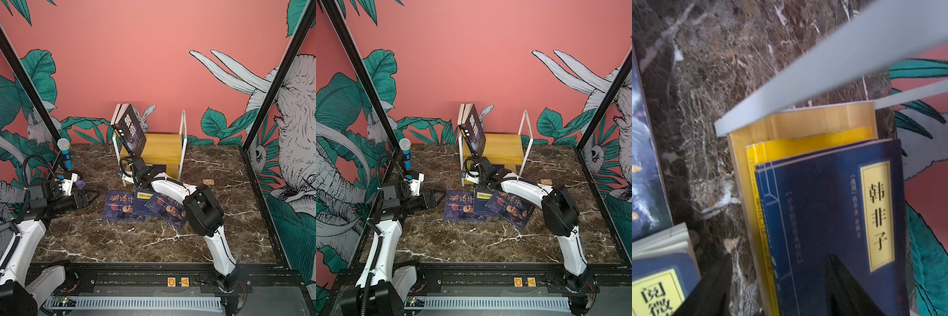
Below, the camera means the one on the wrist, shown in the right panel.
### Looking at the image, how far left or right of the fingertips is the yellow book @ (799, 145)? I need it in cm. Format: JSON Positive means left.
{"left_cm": -2.1}

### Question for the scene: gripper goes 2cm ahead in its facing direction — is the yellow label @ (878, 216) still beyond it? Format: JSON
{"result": true}

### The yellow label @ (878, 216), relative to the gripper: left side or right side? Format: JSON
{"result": "right"}

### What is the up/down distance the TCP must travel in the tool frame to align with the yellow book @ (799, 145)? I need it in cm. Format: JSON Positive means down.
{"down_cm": -3.4}

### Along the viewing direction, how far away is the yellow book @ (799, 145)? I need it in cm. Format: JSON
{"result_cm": 14.7}

